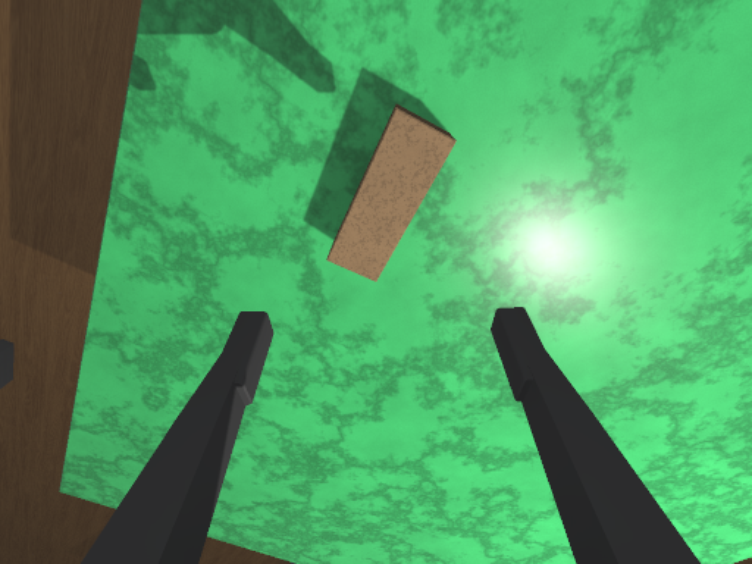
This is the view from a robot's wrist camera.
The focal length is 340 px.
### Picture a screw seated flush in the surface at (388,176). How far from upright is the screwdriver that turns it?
around 0 degrees

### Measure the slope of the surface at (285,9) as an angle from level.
around 0 degrees

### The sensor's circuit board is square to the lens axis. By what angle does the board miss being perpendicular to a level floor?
around 59 degrees

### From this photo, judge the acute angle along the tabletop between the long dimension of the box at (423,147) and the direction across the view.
around 64 degrees

